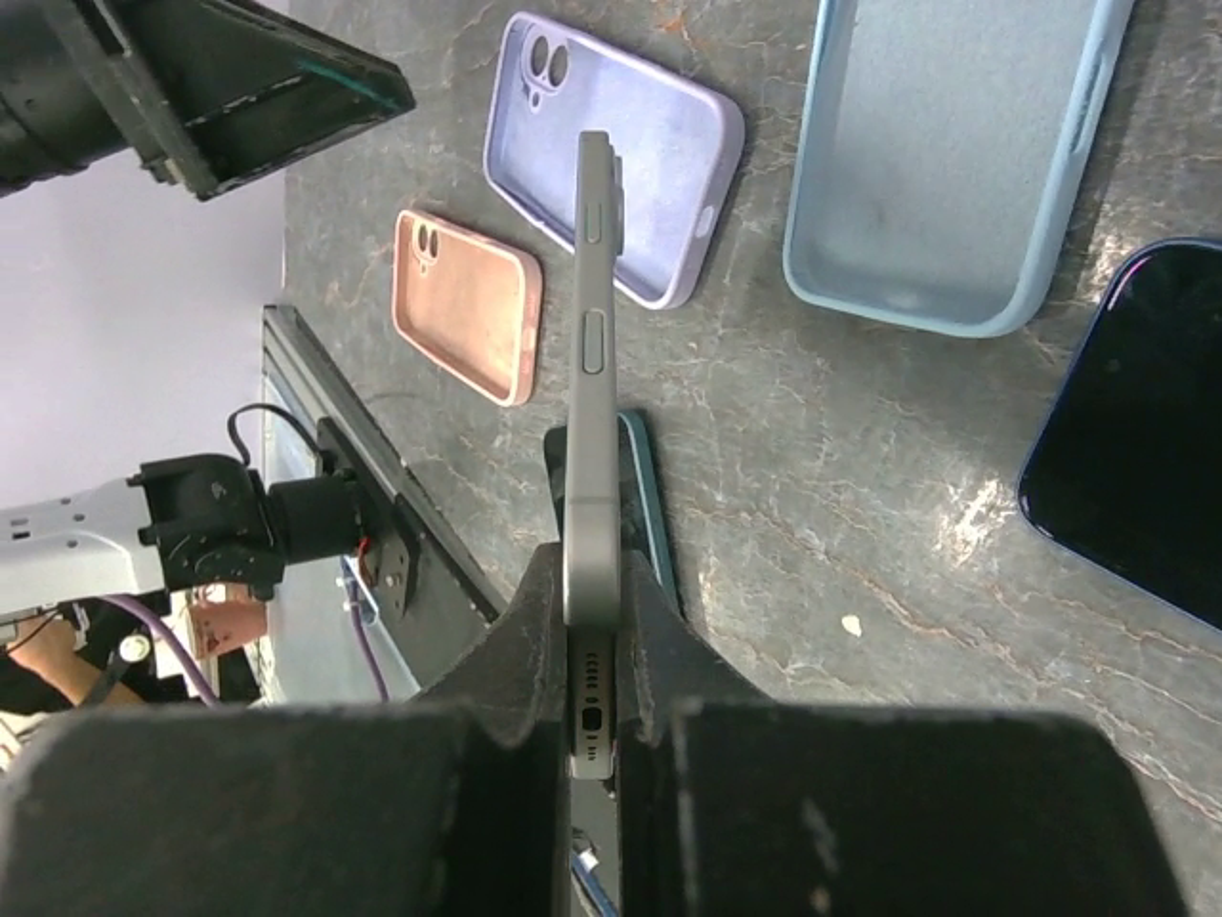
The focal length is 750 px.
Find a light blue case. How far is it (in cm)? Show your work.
Pixel: (951, 113)
Edges: (801, 134), (1081, 173)
Apparent span = √((1081 − 801)² + (173 − 134)²) = 283 px
True span ≈ 7.5 cm
Depth = focal length × true span ÷ apparent span = 750 × 7.5 ÷ 283 = 19.9 cm
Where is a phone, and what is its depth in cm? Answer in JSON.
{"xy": [1121, 476], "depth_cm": 16.1}
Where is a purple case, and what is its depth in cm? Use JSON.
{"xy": [566, 85], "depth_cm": 31.5}
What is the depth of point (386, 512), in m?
0.53
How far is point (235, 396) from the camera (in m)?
0.81
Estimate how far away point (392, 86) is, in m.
0.28
